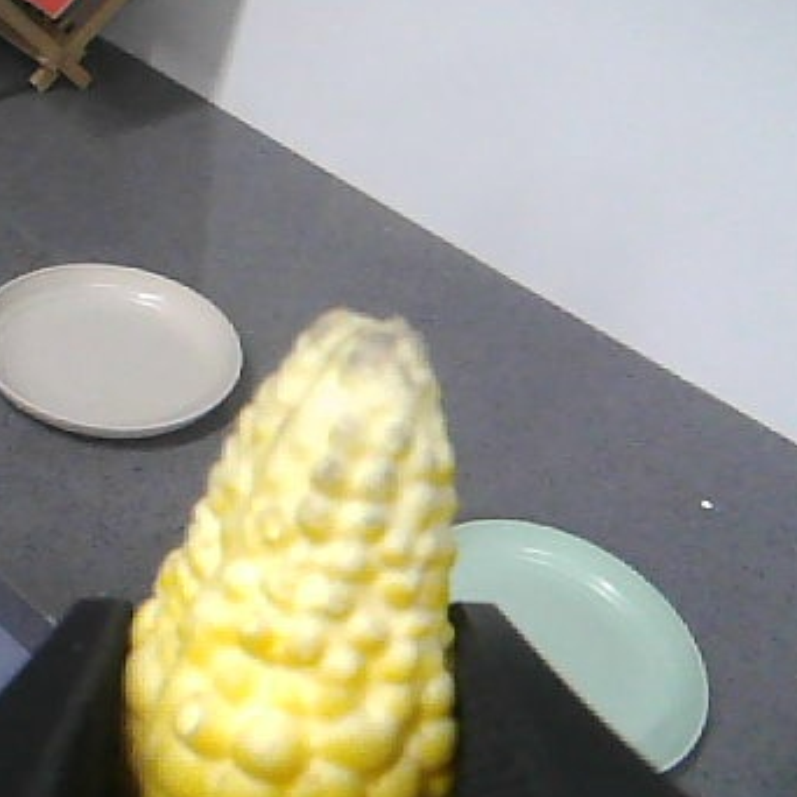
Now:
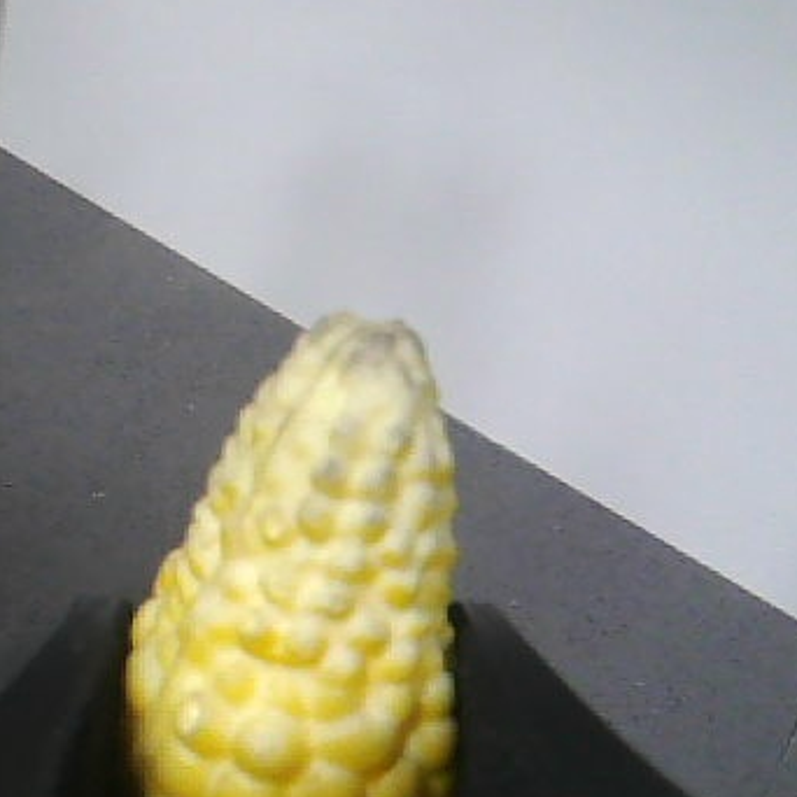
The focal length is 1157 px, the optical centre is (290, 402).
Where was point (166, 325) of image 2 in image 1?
[391, 268]
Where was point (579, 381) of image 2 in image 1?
[772, 326]
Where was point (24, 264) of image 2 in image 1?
[266, 212]
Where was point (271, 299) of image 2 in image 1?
[479, 252]
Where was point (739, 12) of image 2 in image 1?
out of view
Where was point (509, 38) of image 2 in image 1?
[733, 20]
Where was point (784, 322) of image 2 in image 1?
out of view
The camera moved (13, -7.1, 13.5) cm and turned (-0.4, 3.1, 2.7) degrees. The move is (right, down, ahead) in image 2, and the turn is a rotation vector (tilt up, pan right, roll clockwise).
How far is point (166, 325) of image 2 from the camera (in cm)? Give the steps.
In image 1: (391, 268)
Lens distortion: small
Without the rotation = (391, 268) rotated by (0.4, -3.1, -2.7) degrees = (322, 257)
Disparity in x = 322 - 166 = 156 px
Pixels from centre = 322 - 290 = 32 px
Depth = (focal length * move right - pixels from centre * move ahead) / disparity = (1157 * 13 - 32 * 13.5) / 156 = (15041 - 432) / 156 = 14609 / 156 = 93.6 cm
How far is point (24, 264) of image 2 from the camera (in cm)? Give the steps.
In image 1: (266, 212)
Lens distortion: small
Without the rotation = (266, 212) rotated by (0.4, -3.1, -2.7) degrees = (194, 206)
Disparity in x = 194 - 24 = 170 px
Pixels from centre = 194 - 290 = -96 px
Depth = (focal length * move right - pixels from centre * move ahead) / disparity = (1157 * 13 - (-96) * 13.5) / 170 = (15041 - (-1296)) / 170 = 16337 / 170 = 96.1 cm
